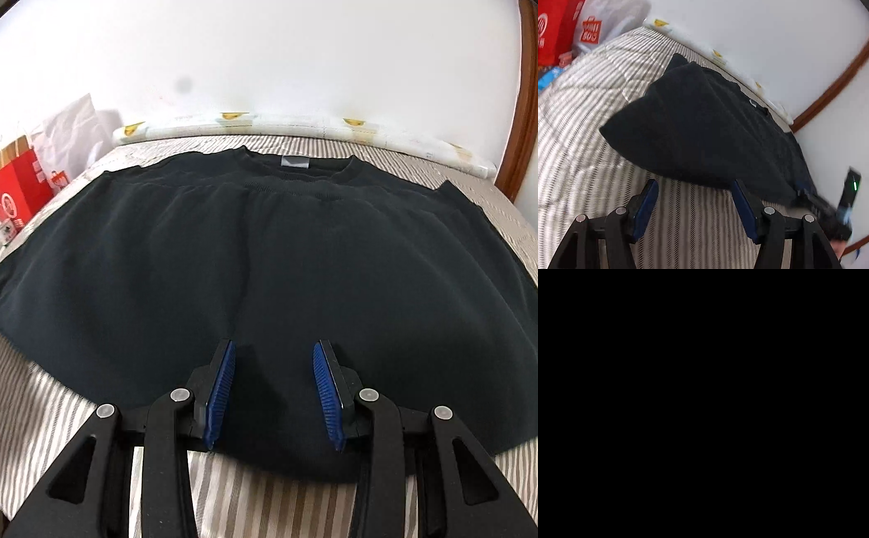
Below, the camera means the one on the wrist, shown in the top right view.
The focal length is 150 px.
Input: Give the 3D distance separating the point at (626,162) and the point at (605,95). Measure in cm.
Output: 7.9
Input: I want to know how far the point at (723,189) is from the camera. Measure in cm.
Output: 13.9
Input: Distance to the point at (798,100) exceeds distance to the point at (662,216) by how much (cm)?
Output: 62.4
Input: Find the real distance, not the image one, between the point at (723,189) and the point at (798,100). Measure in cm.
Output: 82.8
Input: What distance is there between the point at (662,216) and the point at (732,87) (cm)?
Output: 35.3
